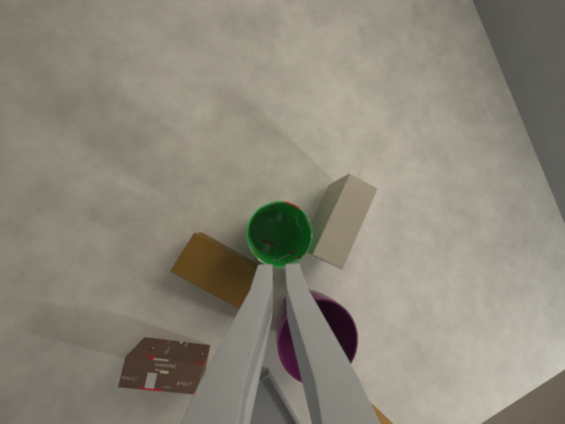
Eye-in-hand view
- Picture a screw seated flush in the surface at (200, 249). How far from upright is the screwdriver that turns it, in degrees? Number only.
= 0
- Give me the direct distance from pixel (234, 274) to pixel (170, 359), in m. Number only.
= 0.123
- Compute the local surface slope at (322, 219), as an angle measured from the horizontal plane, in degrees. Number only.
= 90
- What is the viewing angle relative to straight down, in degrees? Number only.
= 9
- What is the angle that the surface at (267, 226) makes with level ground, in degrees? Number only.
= 0
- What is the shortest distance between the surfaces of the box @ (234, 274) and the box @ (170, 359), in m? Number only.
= 0.076
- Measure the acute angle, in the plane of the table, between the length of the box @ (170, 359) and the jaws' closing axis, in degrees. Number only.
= 12
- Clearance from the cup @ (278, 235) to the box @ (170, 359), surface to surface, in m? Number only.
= 0.144
